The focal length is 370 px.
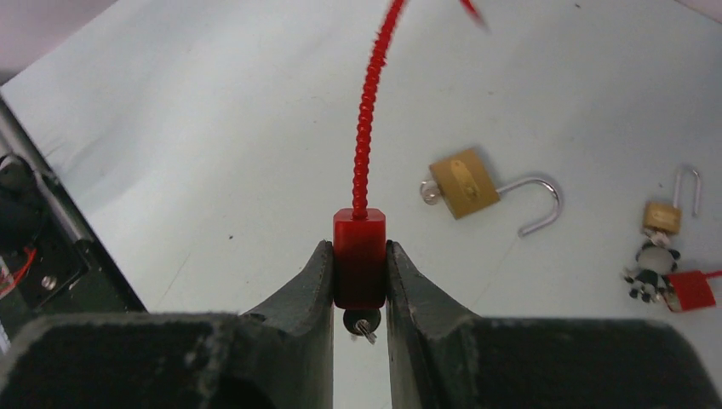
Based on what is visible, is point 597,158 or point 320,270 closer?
point 320,270

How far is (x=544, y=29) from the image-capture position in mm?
452

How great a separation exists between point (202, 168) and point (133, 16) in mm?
296

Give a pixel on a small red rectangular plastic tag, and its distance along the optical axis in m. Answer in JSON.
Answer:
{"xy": [358, 256], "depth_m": 0.127}

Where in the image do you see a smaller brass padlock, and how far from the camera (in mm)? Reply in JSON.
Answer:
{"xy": [661, 216], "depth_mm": 356}

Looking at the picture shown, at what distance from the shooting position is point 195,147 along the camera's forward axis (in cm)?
45.6

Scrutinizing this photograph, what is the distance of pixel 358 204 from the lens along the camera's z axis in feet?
0.433

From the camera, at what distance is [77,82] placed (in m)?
0.513

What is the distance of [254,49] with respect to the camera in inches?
19.44

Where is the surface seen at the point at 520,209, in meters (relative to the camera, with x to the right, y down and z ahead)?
(0.165, 0.003, 0.385)

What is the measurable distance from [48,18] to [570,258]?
806 millimetres

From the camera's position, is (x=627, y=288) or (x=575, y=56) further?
(x=575, y=56)

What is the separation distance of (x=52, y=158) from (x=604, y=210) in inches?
26.36

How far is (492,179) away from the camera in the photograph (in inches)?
15.71

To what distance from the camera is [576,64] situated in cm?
43.2

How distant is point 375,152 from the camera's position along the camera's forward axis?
42.6 cm

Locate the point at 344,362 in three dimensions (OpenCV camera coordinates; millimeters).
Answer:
(-19, 153, 358)

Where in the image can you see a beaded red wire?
(366,128)

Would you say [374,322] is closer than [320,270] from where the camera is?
No

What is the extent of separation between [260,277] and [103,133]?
0.303m
